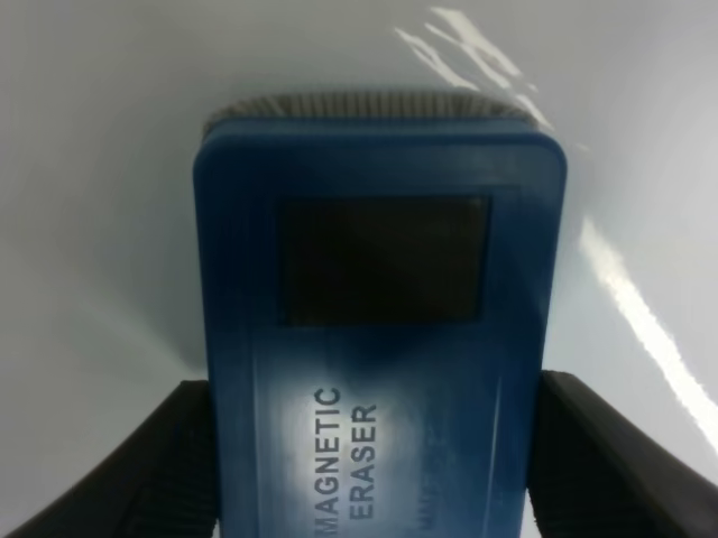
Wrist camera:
Operator: distance camera the surface at (159, 339)
Robot: ~4.9 inches
Operator: i need the depth for the surface at (341, 192)
Robot: ~3.8 inches
Operator: I'd like the distance from the camera to the surface at (633, 351).
Robot: ~5.3 inches
Operator: Calculate the distance from the surface at (305, 80) to the surface at (341, 192).
Robot: ~0.9 inches
Operator: From the camera, how far is the surface at (305, 80)?
Robot: ~4.3 inches
Operator: What's the depth to the surface at (692, 358)?
Robot: ~5.3 inches
Operator: how far between the surface at (633, 351) and the surface at (159, 339)
Robot: ~3.5 inches
Operator: distance camera the surface at (313, 501)
Robot: ~4.5 inches
